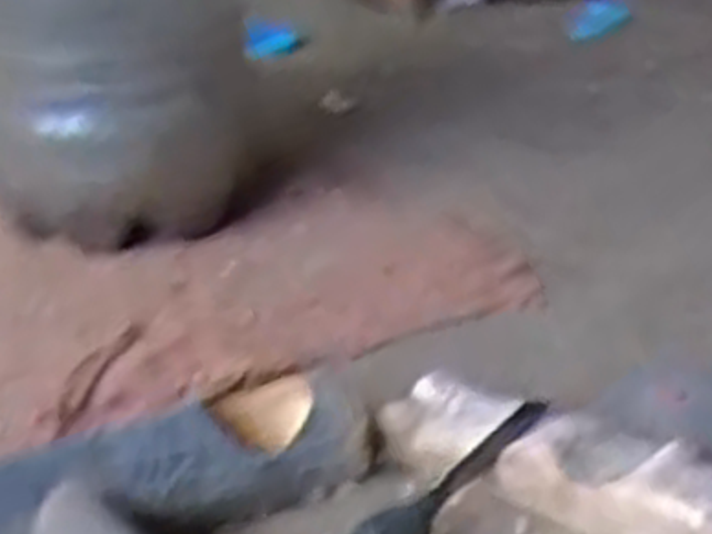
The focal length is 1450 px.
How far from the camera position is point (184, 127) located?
44.81 inches

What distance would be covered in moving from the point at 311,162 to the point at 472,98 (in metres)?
0.251

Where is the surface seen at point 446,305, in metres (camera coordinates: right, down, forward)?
(0.064, 0.027, 1.032)

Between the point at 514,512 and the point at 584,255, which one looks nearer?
the point at 514,512

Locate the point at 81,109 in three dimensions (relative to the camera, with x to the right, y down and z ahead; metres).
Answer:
(-0.206, -0.119, 1.074)

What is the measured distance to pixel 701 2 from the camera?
5.241 ft

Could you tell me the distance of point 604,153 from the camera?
1277 mm

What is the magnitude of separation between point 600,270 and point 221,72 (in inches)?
14.84

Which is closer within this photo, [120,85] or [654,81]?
[120,85]

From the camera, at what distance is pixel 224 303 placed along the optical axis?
1047 mm

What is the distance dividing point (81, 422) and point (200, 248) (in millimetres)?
226

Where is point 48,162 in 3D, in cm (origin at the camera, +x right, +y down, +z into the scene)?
(-23.8, -8.1, 110.6)

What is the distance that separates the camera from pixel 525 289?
104.6 cm

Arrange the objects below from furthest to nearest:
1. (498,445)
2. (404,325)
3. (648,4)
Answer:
1. (648,4)
2. (404,325)
3. (498,445)

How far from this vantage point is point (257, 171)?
118.8 cm

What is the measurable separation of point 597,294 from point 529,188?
0.196 metres

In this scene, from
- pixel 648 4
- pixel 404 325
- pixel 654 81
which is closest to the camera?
pixel 404 325

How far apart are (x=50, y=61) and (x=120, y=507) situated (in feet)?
1.413

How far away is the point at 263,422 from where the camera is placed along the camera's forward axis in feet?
2.751

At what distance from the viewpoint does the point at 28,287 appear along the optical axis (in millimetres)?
1079

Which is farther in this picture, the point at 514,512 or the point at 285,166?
the point at 285,166

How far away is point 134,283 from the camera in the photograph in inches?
42.60
